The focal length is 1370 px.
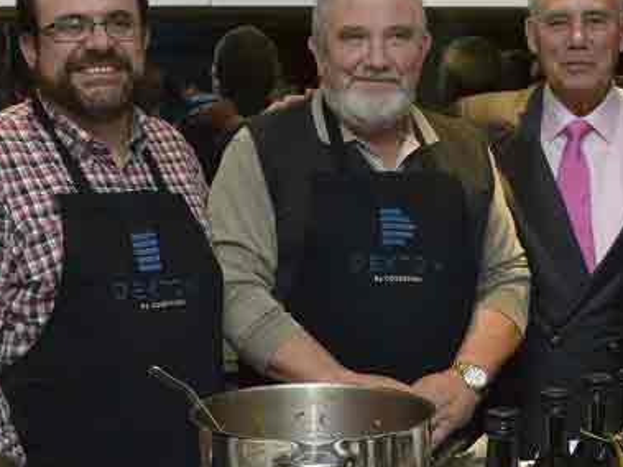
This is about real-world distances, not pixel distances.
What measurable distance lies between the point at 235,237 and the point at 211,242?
0.08m

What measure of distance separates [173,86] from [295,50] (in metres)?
0.35

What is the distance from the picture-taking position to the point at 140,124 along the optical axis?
8.68 ft

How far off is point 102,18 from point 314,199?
1.73ft

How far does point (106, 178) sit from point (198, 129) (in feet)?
4.22

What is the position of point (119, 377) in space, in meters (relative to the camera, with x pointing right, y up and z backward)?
(-0.33, -0.25, -2.37)

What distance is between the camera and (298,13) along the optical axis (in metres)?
3.70

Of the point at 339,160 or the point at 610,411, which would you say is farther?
the point at 339,160

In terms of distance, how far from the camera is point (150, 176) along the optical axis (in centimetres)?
260

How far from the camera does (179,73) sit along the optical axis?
12.2 ft

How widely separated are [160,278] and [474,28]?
172 centimetres

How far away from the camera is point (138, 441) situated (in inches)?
93.2

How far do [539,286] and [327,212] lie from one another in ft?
1.79

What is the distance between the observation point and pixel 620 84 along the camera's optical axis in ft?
11.6

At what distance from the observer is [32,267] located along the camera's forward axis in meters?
2.37

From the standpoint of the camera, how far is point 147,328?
240 cm

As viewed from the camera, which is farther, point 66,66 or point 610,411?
point 66,66

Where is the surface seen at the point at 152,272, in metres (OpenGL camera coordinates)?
(-0.28, -0.07, -2.41)

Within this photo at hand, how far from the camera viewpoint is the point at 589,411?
1.51 metres

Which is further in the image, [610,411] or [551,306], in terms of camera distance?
[551,306]

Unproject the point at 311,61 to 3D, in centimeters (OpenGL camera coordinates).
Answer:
(0, 47, -379)
